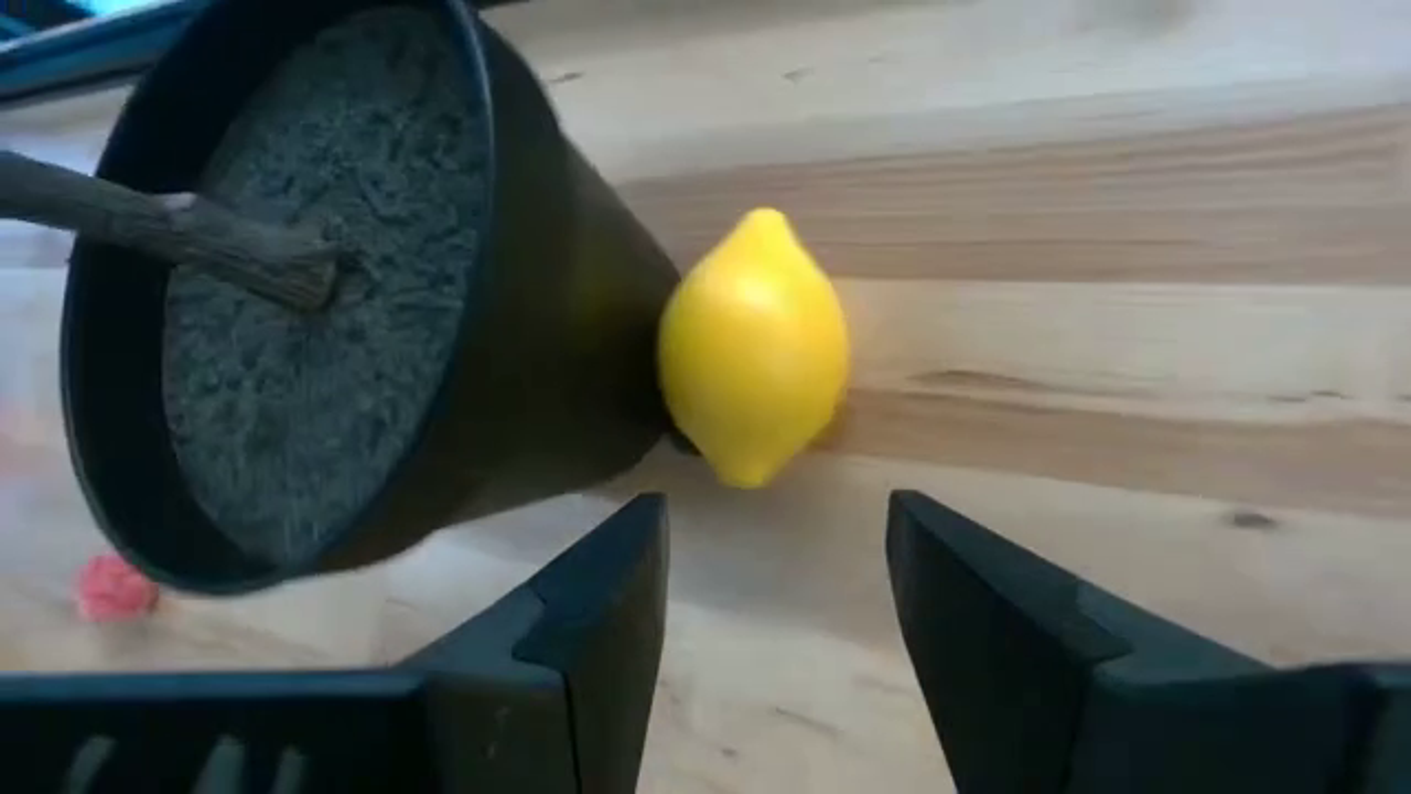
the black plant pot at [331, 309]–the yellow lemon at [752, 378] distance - 8.5 centimetres
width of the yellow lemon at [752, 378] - 4.8 centimetres
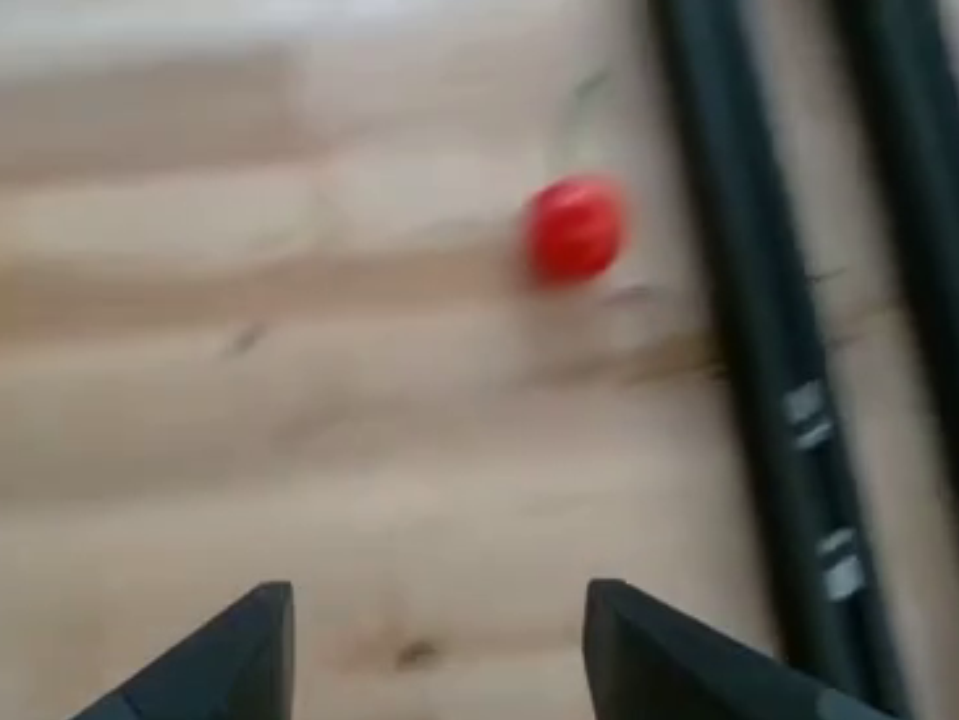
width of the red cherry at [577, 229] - 2.6 centimetres
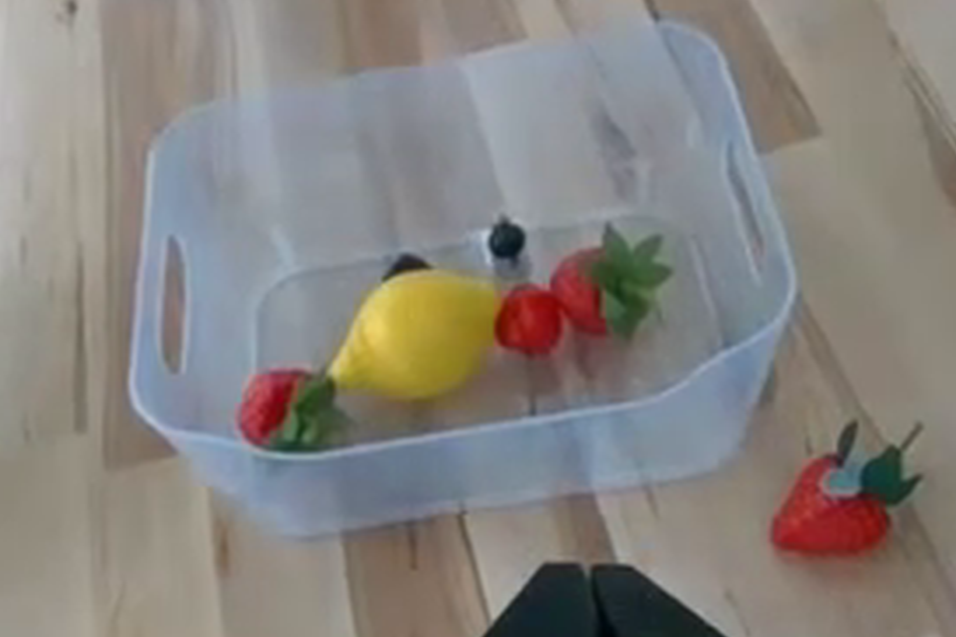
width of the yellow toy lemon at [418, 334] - 4.9 centimetres
